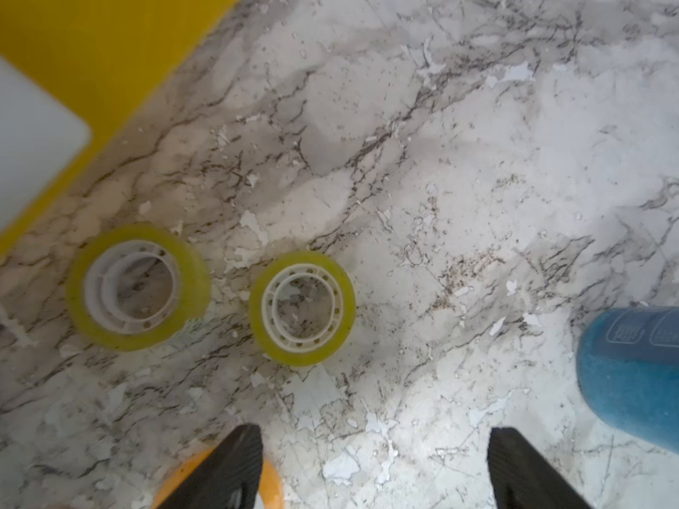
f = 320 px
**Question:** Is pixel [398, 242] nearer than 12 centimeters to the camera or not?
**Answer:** no

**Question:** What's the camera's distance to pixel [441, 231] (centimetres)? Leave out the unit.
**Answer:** 17.0

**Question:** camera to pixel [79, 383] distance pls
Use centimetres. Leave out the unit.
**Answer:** 15.3

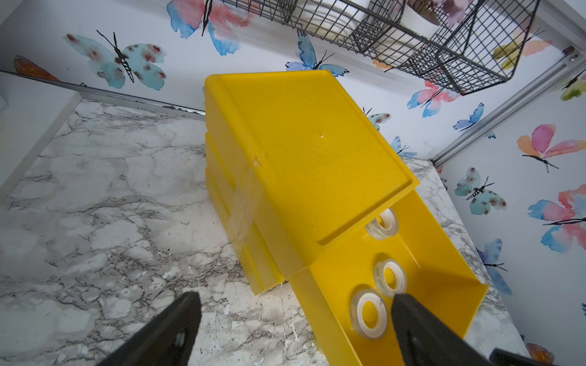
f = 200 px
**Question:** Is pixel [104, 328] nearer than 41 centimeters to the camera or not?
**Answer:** yes

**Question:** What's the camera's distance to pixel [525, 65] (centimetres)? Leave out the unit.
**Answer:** 49.8

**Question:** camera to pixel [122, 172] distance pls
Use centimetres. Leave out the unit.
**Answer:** 35.2

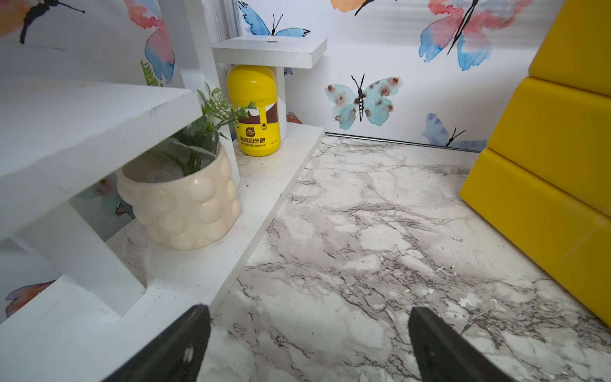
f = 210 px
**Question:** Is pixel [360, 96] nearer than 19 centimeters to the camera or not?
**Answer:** no

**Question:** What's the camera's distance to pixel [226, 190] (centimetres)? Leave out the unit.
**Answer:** 22.2

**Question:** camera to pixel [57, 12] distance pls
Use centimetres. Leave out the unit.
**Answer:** 22.9

